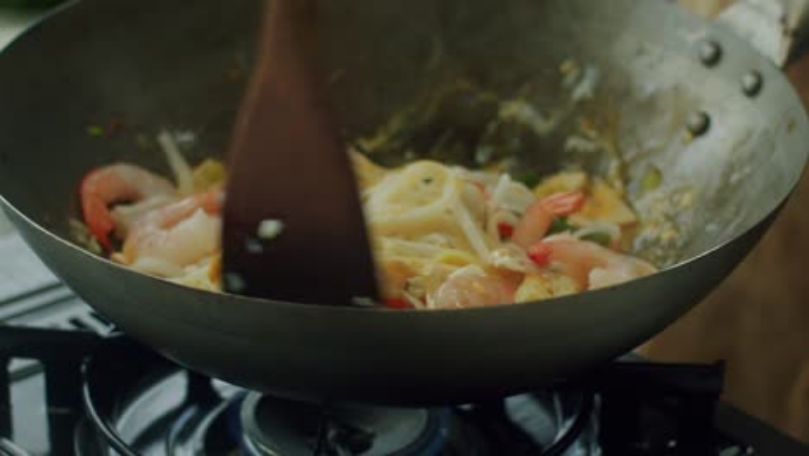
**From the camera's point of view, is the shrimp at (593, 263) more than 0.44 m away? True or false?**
True

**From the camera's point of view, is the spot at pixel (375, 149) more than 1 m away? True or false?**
False

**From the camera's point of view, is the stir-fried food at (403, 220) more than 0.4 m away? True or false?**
True

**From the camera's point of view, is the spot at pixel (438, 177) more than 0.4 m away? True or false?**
True

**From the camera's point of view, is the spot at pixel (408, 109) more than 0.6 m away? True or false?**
True

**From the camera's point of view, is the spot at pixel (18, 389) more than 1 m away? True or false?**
False

